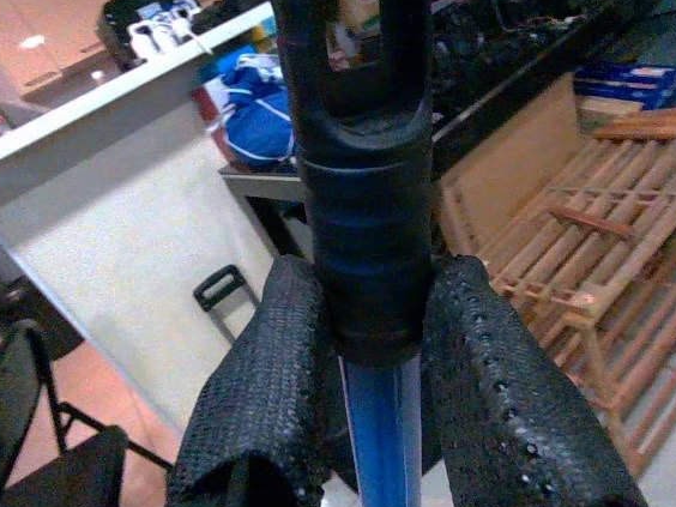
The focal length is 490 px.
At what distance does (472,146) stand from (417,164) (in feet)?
2.725

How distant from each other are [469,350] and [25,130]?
1164 mm

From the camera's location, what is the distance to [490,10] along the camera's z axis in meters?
1.038

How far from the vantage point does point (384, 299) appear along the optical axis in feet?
0.290

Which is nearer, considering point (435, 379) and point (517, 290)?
point (435, 379)

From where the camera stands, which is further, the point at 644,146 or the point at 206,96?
the point at 206,96

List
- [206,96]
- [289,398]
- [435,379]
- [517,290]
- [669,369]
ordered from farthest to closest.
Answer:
[206,96], [669,369], [517,290], [435,379], [289,398]

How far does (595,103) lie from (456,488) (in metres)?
1.204

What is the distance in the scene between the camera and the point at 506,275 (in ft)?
2.554

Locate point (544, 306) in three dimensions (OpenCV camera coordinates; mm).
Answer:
(302, 77, 701)

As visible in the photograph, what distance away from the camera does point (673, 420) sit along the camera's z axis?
35.50 inches

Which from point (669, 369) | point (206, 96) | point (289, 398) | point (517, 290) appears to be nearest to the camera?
point (289, 398)

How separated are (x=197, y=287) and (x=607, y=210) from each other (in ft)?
3.423

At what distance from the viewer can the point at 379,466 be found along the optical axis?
0.417ft

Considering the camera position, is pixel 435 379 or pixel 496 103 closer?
pixel 435 379

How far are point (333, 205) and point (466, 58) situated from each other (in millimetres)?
1081

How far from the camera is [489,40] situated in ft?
3.535

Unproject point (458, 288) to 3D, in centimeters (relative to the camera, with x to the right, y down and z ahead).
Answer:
(2.1, 0.6, 8.6)

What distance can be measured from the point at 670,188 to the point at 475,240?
32.0 cm

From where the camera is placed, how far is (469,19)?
1052 millimetres

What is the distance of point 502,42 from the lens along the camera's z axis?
1012mm

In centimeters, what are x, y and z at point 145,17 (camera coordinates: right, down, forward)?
(-57.4, -70.5, 141.6)

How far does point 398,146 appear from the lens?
7.4 cm
